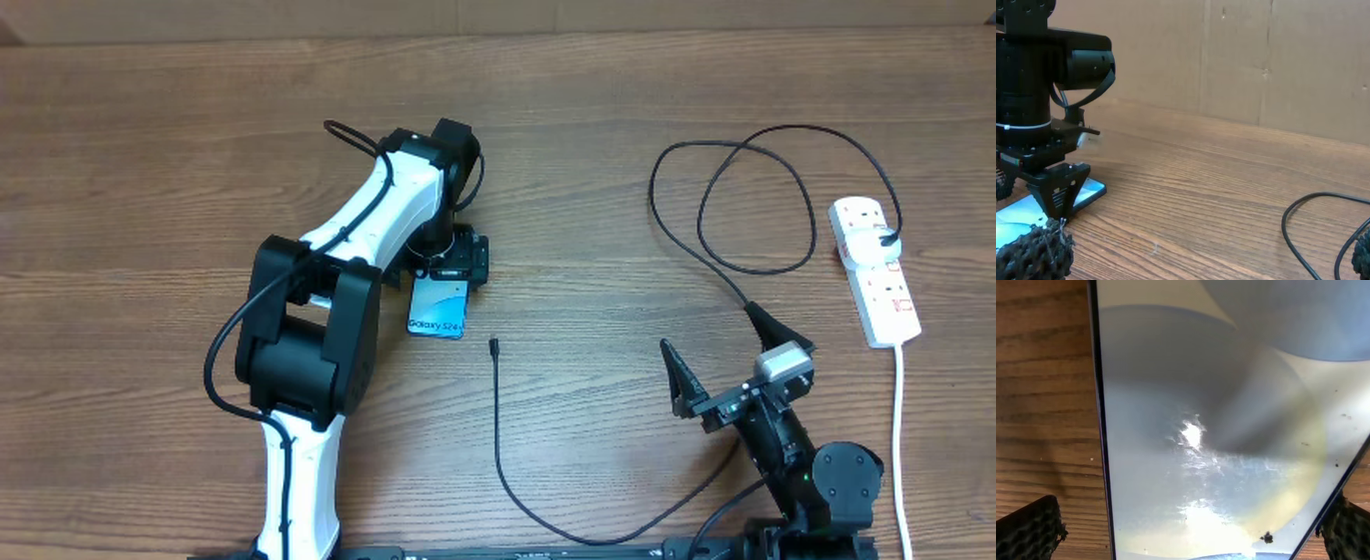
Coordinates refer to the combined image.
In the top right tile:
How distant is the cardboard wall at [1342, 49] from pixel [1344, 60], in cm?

2.1 centimeters

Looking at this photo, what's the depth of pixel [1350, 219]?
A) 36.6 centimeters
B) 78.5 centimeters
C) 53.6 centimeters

A

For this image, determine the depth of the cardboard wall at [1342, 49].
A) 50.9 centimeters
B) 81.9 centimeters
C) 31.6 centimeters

A

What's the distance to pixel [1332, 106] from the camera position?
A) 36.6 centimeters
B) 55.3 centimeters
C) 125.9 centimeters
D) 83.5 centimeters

B

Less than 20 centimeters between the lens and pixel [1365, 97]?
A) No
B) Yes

A

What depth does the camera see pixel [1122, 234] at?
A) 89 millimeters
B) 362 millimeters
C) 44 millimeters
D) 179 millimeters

B

